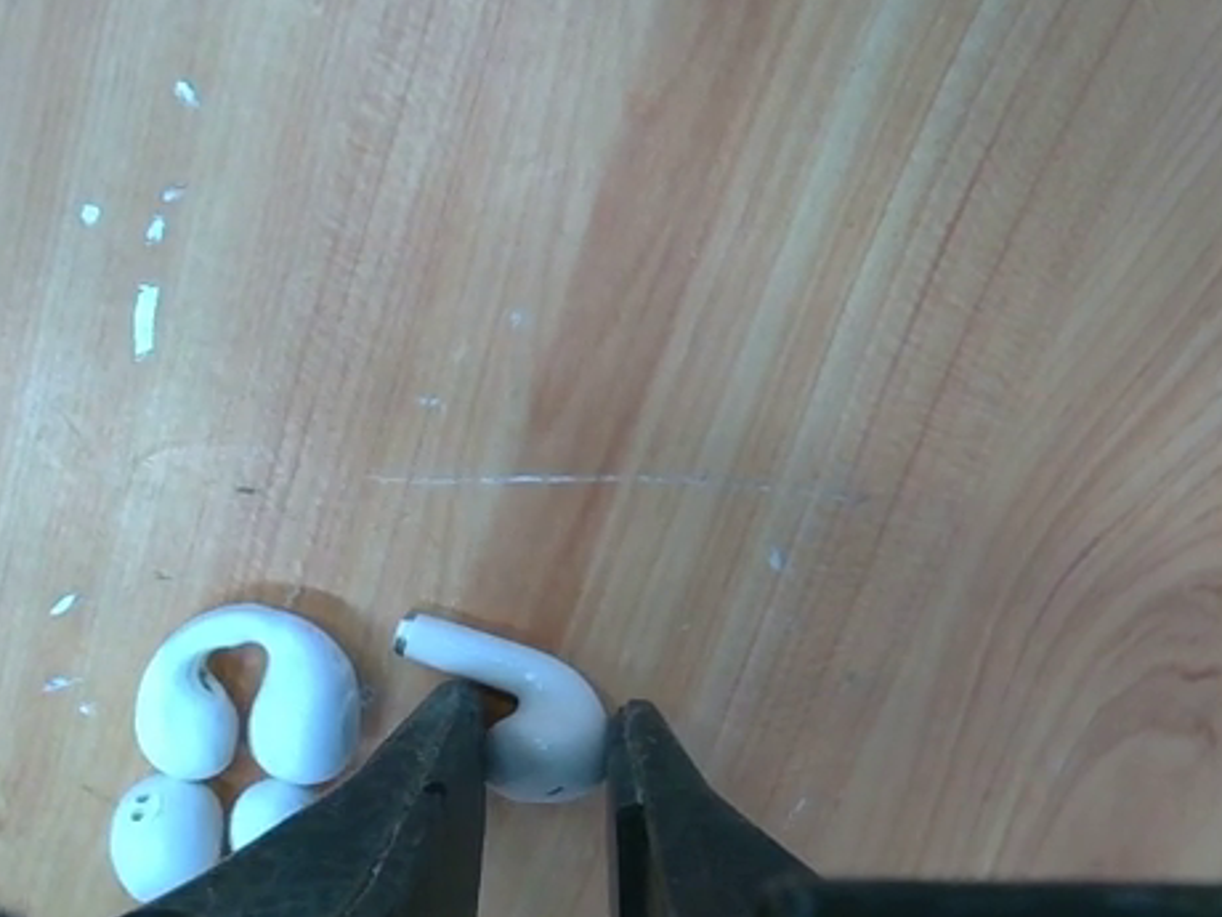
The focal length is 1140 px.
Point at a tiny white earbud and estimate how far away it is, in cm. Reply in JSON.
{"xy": [306, 697], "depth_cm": 14.0}
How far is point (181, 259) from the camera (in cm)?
13.6
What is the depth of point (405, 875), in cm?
9.8
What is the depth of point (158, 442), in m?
0.141
